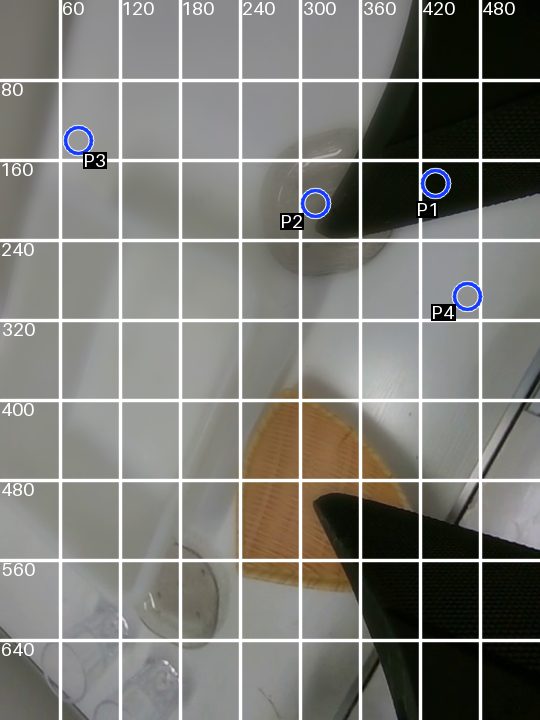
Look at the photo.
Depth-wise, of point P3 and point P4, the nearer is point P4.
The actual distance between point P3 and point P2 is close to 14.8 inches.
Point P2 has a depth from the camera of 18.6 inches.
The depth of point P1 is 3.9 inches.
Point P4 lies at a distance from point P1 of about 14.0 inches.
